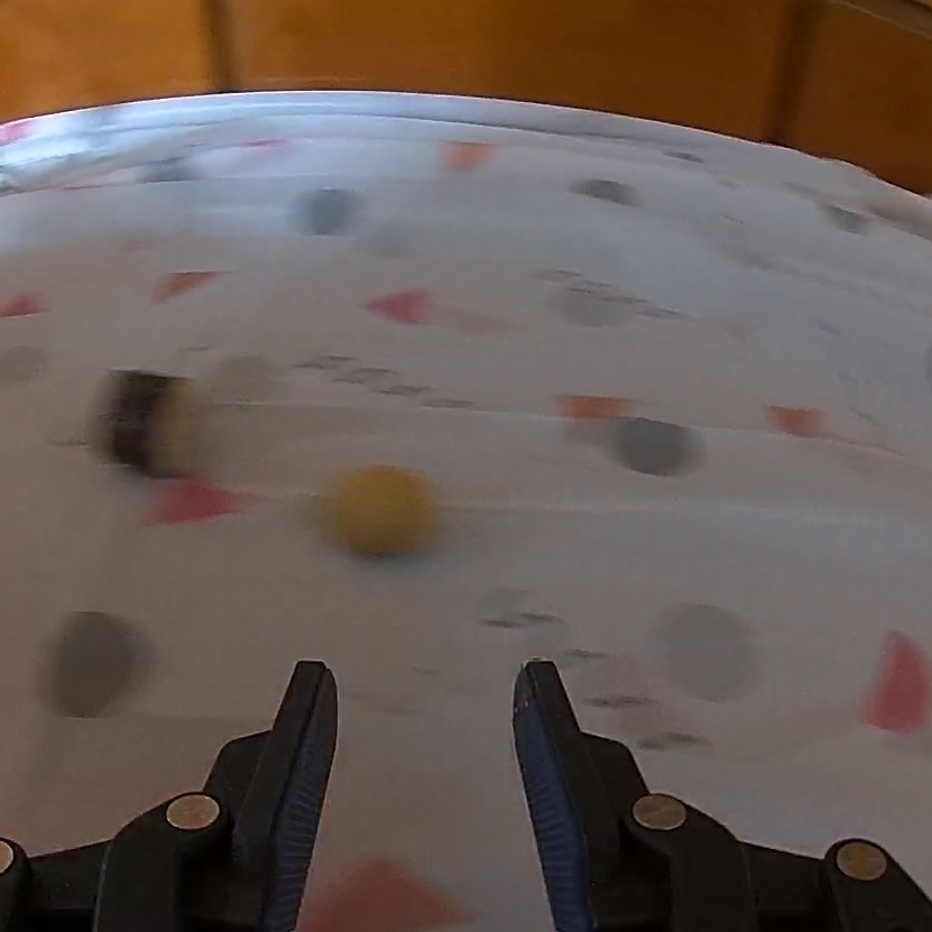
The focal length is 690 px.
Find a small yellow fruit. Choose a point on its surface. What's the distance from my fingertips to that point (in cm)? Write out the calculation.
Where the fingertips would meet: at (428, 685), depth ≈ 12.9 cm
Small yellow fruit: at (380, 510), depth ≈ 18.7 cm
Ahead = object depth - fingertip depth = 18.7 - 12.9 = 5.8 cm
Right of the fingertips ≈ -1.2 cm
Down from the fingertips ≈ -3.2 cm
Distance = sqrt(ahead^2 + right^2 + down^2) = sqrt(5.8^2 + (-1.2)^2 + (-3.2)^2) = 6.7 cm
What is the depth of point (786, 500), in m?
0.211
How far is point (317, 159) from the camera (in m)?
0.326
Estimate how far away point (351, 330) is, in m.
0.272
